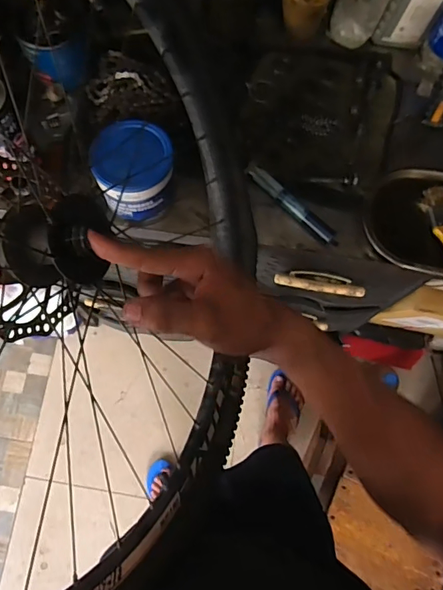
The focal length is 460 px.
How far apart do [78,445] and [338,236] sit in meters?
1.079

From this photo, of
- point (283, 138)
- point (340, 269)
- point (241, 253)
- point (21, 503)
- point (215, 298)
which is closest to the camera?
point (215, 298)

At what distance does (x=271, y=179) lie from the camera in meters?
0.643

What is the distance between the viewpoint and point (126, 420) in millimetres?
1386

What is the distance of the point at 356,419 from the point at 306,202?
0.361 meters

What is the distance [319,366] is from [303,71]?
53.5 cm

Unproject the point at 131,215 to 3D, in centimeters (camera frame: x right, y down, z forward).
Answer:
(-12.2, -10.7, 60.5)

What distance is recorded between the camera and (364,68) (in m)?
0.712

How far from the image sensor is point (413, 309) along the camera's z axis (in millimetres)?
983

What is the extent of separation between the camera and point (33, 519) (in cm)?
131.5

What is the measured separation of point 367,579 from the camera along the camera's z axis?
0.952 metres

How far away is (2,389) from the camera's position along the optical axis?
138.0cm

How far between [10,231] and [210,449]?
314mm

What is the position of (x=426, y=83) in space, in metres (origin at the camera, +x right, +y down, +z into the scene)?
(0.306, -0.320, 0.719)

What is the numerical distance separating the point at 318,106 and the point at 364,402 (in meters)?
0.495

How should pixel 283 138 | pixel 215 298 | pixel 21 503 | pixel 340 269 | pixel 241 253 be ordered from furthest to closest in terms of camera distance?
pixel 21 503 → pixel 340 269 → pixel 283 138 → pixel 241 253 → pixel 215 298

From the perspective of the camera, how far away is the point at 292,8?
66.8 centimetres

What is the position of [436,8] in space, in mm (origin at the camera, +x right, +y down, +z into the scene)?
(298, -401, 669)

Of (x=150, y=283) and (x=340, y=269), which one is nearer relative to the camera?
(x=150, y=283)

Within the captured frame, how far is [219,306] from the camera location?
0.315m

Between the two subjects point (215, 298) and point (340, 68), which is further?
point (340, 68)

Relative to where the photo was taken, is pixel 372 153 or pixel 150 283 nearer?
pixel 150 283

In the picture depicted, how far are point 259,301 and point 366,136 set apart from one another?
46.9 centimetres
